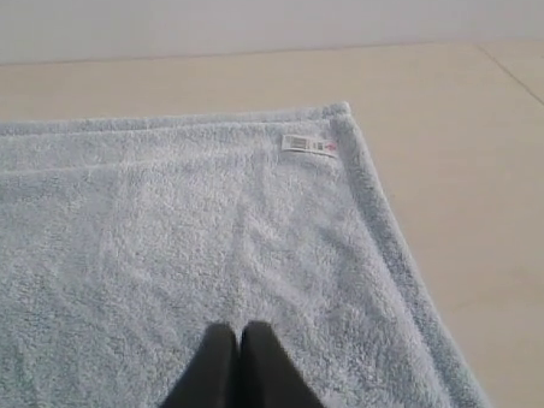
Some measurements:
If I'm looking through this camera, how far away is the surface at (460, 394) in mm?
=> 307
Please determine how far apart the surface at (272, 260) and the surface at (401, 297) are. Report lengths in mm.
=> 82
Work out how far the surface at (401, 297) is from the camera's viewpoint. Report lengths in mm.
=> 358
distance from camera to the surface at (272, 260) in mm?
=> 381
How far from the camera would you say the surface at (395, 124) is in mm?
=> 532
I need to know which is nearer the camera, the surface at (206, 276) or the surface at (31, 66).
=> surface at (206, 276)
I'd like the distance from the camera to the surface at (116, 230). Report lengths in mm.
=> 401
